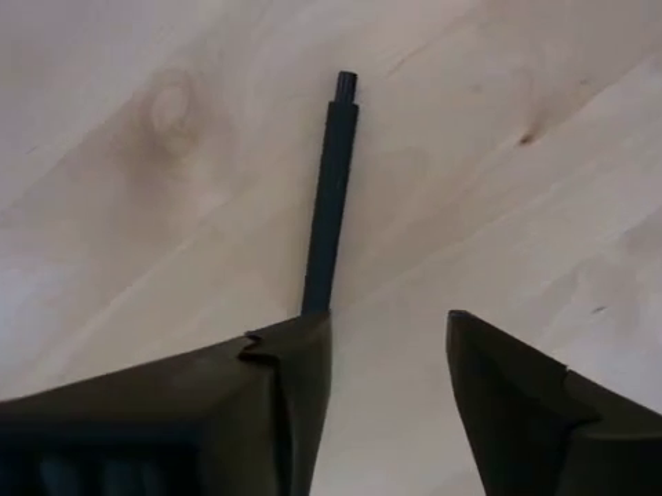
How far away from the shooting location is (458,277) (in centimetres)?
16.1

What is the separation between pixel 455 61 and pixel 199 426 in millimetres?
141

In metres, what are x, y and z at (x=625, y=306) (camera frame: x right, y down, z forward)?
(0.111, 0.022, 0.166)

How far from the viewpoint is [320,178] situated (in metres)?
0.149

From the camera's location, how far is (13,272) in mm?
157

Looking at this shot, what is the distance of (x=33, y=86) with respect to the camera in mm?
143

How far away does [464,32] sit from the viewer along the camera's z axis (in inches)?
5.58

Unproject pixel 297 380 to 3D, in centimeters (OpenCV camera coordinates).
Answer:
(-0.6, 2.2, 7.3)

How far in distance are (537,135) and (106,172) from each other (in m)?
0.145

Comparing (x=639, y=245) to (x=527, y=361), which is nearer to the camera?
(x=527, y=361)

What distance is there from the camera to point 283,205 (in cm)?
15.4

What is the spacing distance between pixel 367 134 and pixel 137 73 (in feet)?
0.250

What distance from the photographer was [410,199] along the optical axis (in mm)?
154

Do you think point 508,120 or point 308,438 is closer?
point 308,438

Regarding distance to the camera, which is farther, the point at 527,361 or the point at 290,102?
the point at 290,102

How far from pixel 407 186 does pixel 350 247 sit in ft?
0.094

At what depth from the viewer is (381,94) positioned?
14.6 centimetres
